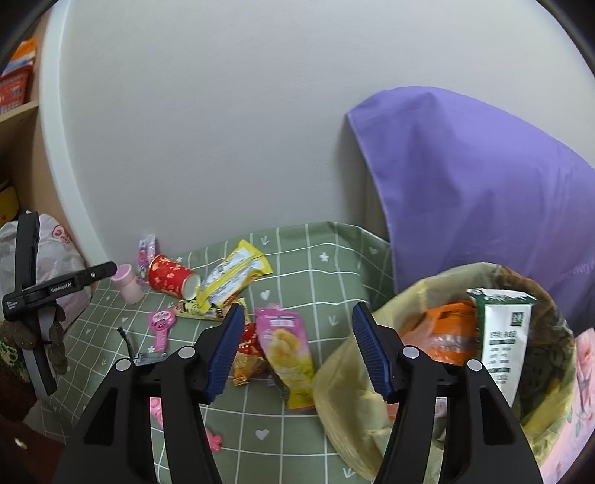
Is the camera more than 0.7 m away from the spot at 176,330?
Nope

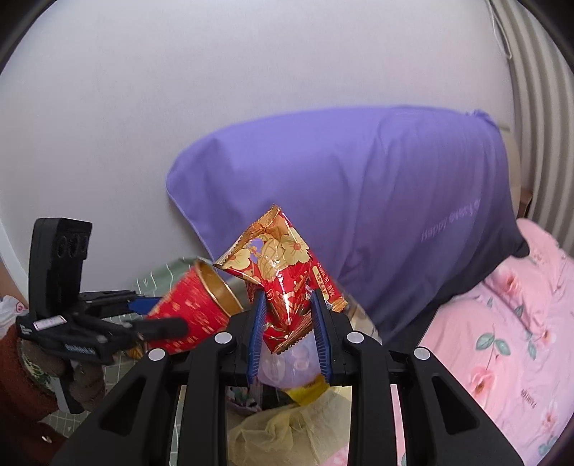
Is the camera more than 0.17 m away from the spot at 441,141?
Yep

